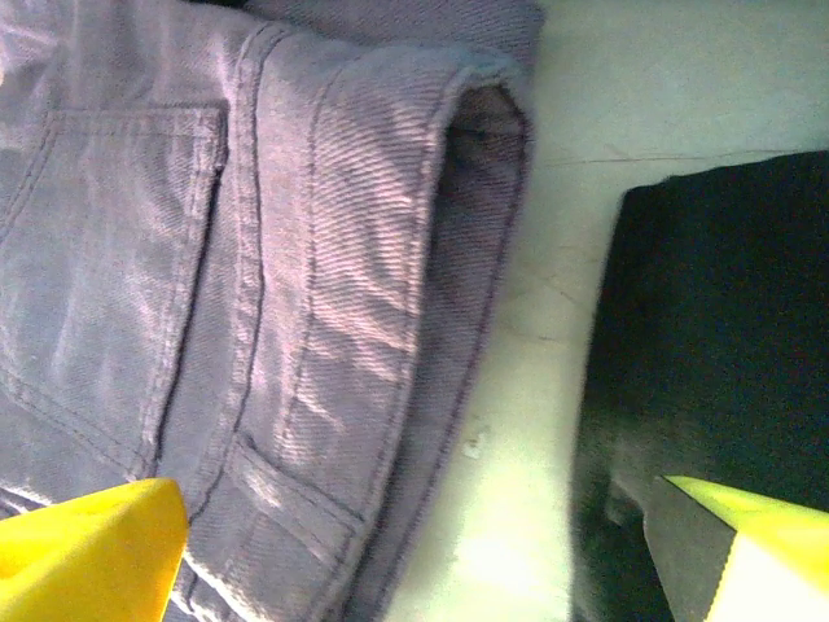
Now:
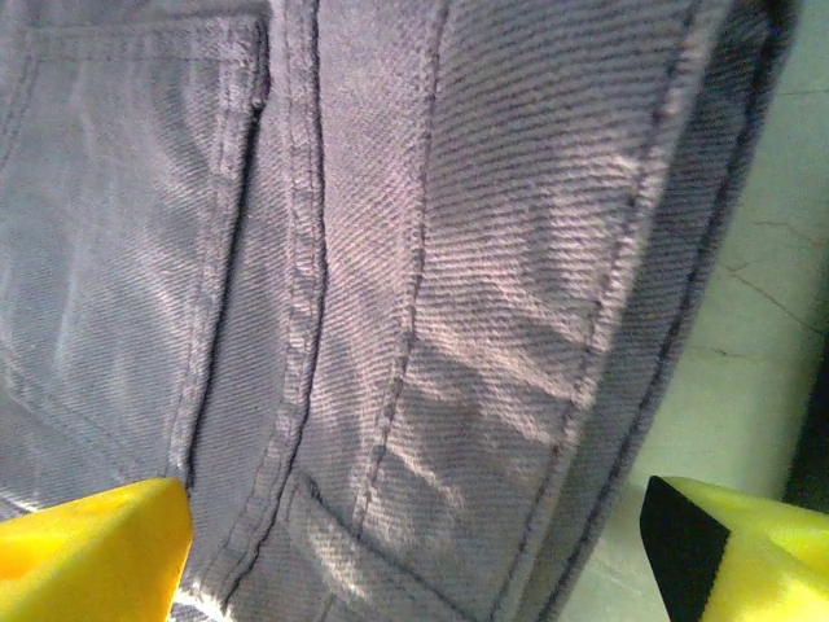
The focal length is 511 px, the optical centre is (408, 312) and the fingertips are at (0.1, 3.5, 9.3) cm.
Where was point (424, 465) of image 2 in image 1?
[320, 405]
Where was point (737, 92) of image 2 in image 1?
[510, 162]
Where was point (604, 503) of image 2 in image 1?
[449, 437]
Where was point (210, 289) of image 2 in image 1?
[180, 301]
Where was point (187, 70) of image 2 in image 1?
[170, 143]
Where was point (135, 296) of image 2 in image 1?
[122, 311]
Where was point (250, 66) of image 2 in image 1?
[214, 142]
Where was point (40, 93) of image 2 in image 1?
[55, 158]
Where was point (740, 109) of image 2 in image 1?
[513, 172]
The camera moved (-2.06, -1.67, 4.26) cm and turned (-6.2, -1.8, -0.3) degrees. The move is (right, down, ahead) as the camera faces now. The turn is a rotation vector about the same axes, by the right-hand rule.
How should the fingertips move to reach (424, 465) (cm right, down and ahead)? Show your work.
Match in image 1: (320, 405)
Lens distortion: small
Without the rotation = (320, 405) rotated by (6.2, 1.8, 0.3) degrees = (337, 348)
Parallax in y = 348 − 465 = -117 px
Pixels from centre = 348 − 312 = 36 px
Depth = (focal length × move down − pixels from centre × move ahead) ÷ parallax = (511 × (-1.67) − 36 × 4.26) ÷ (-117) = (-853.37 − 153.36) ÷ (-117) = -1006.73 ÷ (-117) = 8.6 cm
Right of the camera = (x − centre x) × depth ÷ focal length = (424 − 408) × 8.6 ÷ 511 = 0.3 cm
Down from the camera = (y − centre y) × depth ÷ focal length = (465 − 312) × 8.6 ÷ 511 = 2.6 cm
Offset = (right, down, depth) − fingertips = (0.3, 2.6, 8.6) − (0.1, 3.5, 9.3) = (0.2, -0.9, -0.7) cm
Between the fingers? maybe
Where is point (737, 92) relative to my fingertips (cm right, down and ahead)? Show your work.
Match in image 1: (510, 162)
Lens distortion: small
Without the rotation = (510, 162) rotated by (6.2, 1.8, 0.3) degrees = (532, 99)
Parallax in x = 532 − 737 = -205 px
Pixels from centre = 532 − 408 = 124 px
Depth = (focal length × move right − pixels from centre × move ahead) ÷ parallax = (511 × (-2.06) − 124 × 4.26) ÷ (-205) = (-1052.66 − 528.24) ÷ (-205) = -1580.9 ÷ (-205) = 7.7 cm
Right of the camera = (x − centre x) × depth ÷ focal length = (737 − 408) × 7.7 ÷ 511 = 5.0 cm
Down from the camera = (y − centre y) × depth ÷ focal length = (92 − 312) × 7.7 ÷ 511 = -3.3 cm
Offset = (right, down, depth) − fingertips = (5.0, -3.3, 7.7) − (0.1, 3.5, 9.3) = (4.9, -6.8, -1.6) cm
Between the fingers? no
